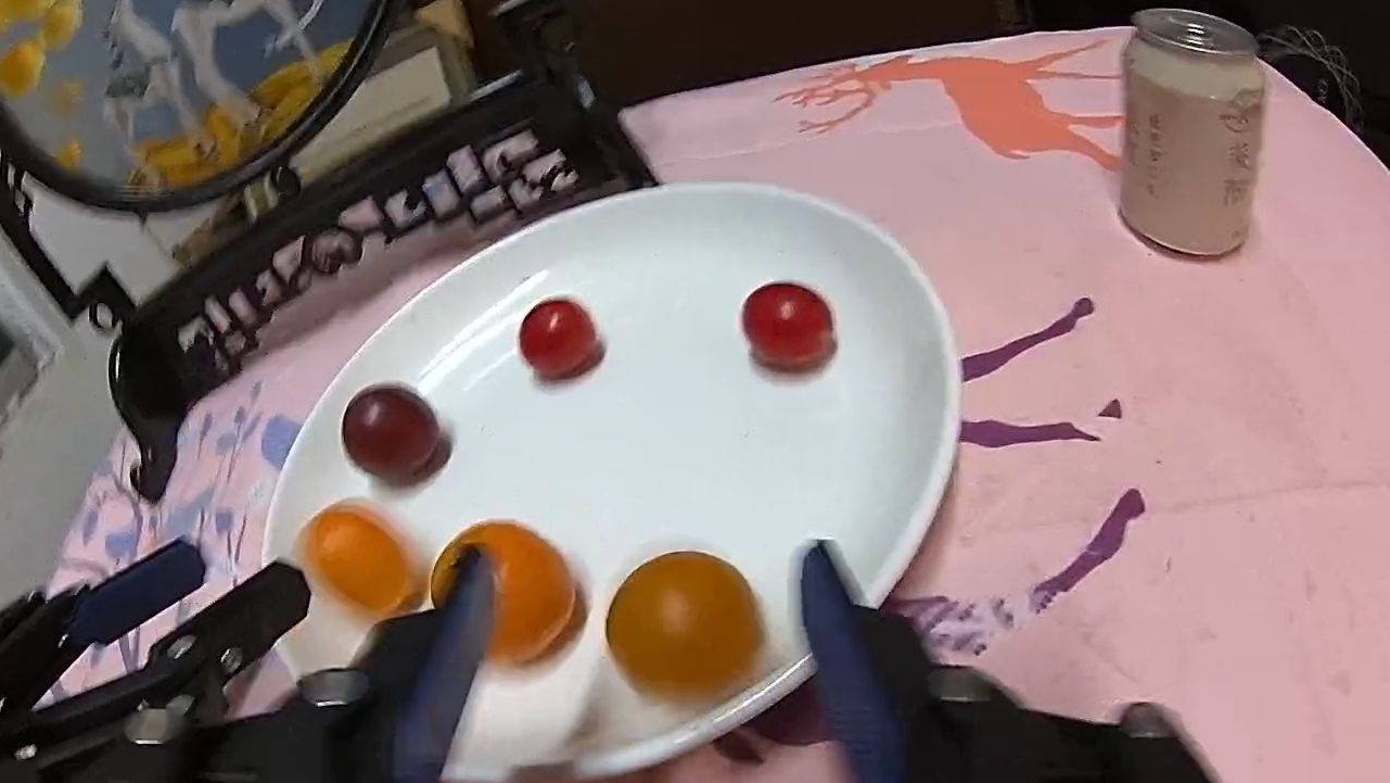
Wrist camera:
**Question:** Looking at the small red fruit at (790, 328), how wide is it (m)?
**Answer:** Looks like 0.031 metres.

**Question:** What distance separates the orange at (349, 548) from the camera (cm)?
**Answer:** The depth is 19.7 centimetres.

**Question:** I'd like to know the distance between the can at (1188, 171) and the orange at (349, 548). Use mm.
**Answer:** Just about 328 millimetres.

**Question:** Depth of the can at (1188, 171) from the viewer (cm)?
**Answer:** Around 18.1 centimetres.

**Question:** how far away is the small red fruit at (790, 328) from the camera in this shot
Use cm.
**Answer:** It's 21.8 centimetres away.

